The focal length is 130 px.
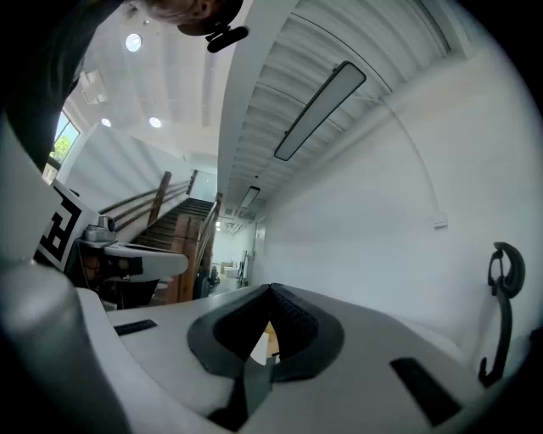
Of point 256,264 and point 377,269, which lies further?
point 256,264

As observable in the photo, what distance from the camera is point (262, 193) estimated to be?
342.5cm

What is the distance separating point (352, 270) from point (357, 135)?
1436mm

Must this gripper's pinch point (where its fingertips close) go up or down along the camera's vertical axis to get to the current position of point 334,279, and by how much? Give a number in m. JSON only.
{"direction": "down", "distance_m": 0.543}

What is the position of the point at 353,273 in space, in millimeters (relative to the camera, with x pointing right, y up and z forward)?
(725, -474, 953)

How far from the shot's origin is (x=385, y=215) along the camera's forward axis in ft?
2.609

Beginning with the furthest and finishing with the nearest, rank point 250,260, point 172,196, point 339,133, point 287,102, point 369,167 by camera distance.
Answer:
point 250,260 → point 172,196 → point 339,133 → point 287,102 → point 369,167

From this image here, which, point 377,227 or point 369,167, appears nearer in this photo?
point 377,227

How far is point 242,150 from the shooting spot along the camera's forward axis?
6.358 feet

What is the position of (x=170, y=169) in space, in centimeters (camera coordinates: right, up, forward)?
(-268.2, 133.3, 279.5)

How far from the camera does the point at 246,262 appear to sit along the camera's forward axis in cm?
449.1

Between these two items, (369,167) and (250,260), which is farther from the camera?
(250,260)

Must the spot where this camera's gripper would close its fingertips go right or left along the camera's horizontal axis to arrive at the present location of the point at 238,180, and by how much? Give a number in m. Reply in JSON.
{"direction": "left", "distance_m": 0.732}

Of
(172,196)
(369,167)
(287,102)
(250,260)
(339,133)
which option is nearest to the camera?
(369,167)

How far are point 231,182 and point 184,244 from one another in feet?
8.196

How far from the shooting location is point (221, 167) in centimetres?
210.0

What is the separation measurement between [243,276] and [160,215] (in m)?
3.333

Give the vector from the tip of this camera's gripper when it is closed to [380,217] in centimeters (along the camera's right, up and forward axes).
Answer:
(88.5, 6.8, 72.7)

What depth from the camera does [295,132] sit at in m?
1.119

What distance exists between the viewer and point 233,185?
10.178 ft

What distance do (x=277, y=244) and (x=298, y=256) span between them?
2.652 feet

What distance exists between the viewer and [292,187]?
7.955ft

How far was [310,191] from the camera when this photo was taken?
5.982ft

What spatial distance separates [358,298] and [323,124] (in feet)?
6.312

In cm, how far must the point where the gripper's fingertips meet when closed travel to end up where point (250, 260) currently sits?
440.0

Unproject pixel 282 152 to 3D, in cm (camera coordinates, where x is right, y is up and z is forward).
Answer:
(14.8, 80.2, 141.1)

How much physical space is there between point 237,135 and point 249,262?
3.933m
